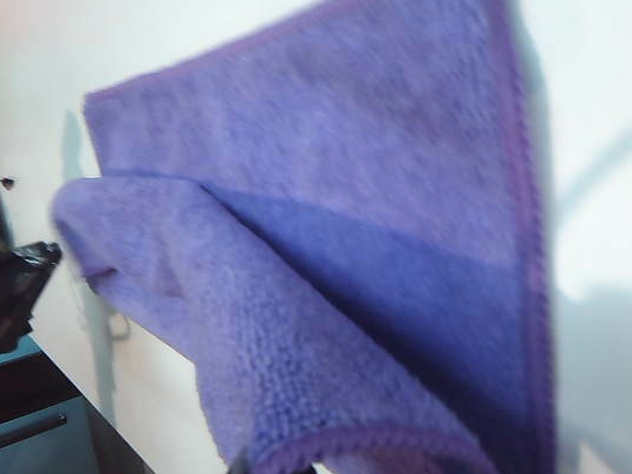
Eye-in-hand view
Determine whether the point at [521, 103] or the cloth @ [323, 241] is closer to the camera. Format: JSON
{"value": "point at [521, 103]"}
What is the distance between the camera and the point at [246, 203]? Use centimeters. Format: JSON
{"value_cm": 20.3}
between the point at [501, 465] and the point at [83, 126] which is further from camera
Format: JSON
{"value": "point at [83, 126]"}
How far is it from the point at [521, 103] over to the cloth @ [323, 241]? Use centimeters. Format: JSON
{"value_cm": 7.8}
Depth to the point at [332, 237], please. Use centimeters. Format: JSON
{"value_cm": 16.8}
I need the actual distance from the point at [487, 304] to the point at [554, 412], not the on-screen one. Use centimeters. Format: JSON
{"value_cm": 2.8}
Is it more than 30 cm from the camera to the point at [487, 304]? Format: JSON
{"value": false}
